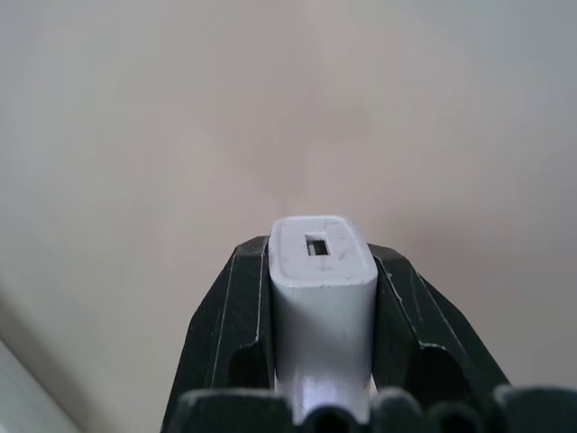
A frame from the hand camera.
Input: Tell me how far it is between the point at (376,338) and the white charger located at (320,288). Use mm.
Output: Around 18 mm, point to point.
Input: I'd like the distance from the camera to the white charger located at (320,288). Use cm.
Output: Around 6.9 cm.
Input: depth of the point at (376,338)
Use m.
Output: Depth: 0.074 m.
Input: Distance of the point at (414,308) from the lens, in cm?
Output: Somewhere near 6.5 cm.
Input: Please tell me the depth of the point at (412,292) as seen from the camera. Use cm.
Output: 6.9 cm, roughly.
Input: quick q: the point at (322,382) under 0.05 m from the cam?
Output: no
